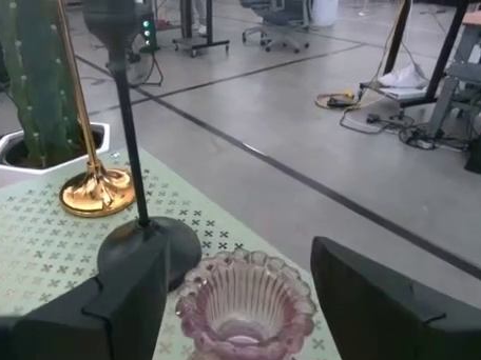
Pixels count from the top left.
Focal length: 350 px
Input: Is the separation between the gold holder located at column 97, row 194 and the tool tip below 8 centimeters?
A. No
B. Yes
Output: A.
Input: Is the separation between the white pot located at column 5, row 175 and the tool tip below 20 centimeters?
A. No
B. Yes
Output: A.
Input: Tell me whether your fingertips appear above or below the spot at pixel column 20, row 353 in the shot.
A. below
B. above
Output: B.
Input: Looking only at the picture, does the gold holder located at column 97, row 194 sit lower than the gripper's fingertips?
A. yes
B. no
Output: B.
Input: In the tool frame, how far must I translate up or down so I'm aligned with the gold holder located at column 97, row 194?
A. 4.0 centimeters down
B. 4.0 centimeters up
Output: A.
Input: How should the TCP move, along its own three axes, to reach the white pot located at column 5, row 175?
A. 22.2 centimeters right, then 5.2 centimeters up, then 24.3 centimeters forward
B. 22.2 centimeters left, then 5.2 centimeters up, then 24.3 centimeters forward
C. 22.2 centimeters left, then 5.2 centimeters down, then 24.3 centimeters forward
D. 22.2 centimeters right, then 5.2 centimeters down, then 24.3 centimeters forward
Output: C.
